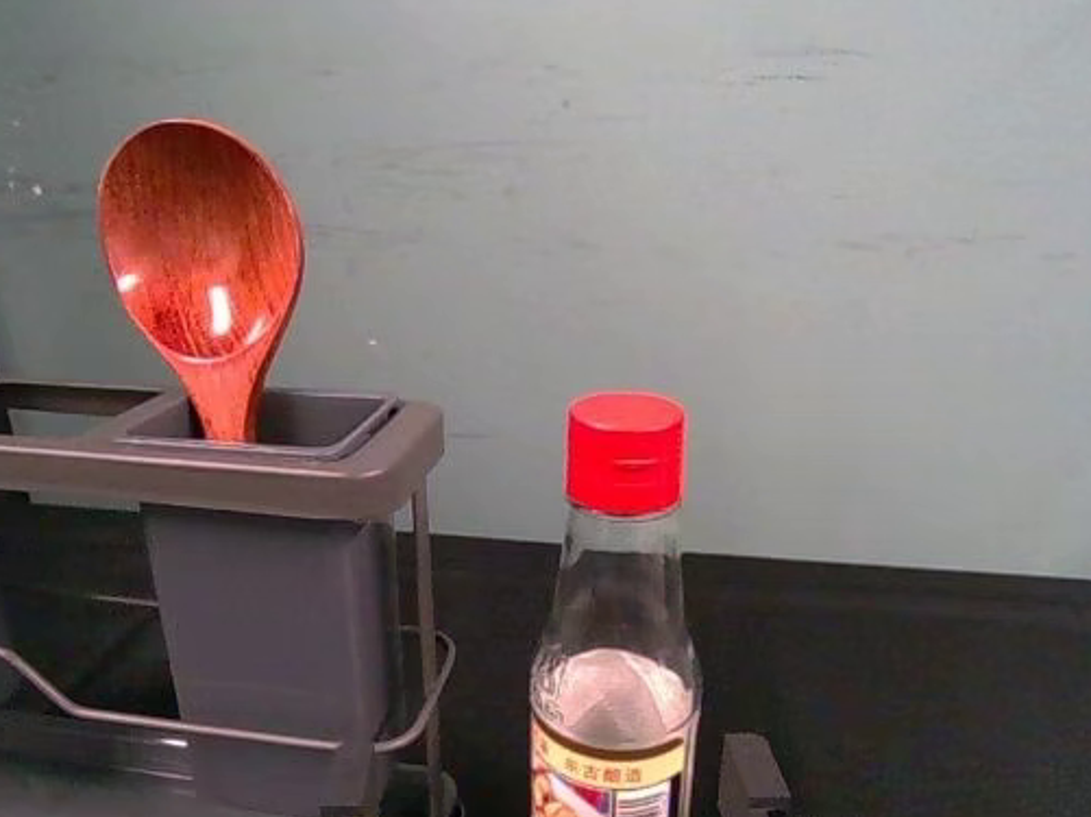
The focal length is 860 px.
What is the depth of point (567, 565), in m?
0.221
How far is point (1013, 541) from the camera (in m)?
0.776
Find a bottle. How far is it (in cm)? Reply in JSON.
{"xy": [615, 672], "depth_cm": 21.9}
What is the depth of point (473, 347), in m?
0.798
